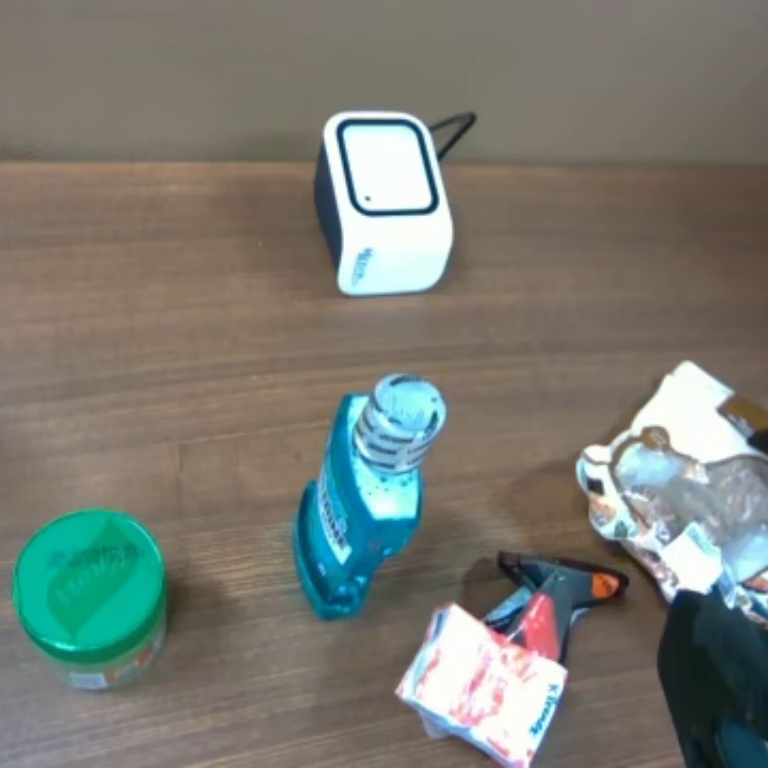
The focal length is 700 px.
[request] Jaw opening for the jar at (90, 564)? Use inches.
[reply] 2.5 in
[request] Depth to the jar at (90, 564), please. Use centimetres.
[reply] 31.1 cm
